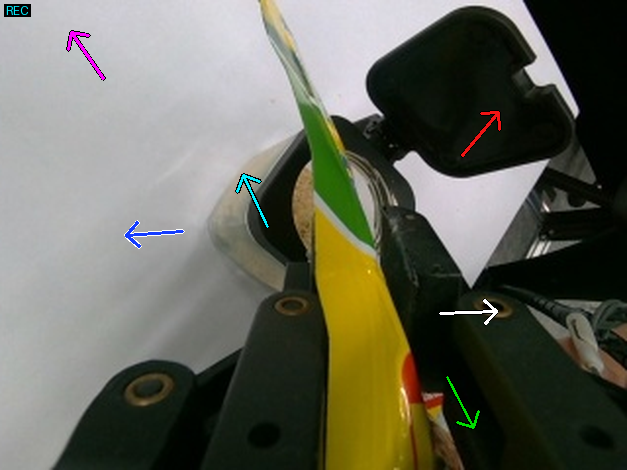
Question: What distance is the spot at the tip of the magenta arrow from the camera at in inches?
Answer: 8.7

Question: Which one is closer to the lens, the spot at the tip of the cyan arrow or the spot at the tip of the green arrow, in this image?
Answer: spot at the tip of the green arrow

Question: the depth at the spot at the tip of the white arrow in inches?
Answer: 2.9

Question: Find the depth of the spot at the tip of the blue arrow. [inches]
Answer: 9.0

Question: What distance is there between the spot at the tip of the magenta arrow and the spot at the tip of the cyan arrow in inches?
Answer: 4.5

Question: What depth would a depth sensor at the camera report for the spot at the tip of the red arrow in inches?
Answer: 6.6

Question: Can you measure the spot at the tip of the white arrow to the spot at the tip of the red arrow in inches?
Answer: 4.8

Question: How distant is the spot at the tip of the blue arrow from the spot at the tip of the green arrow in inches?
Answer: 8.2

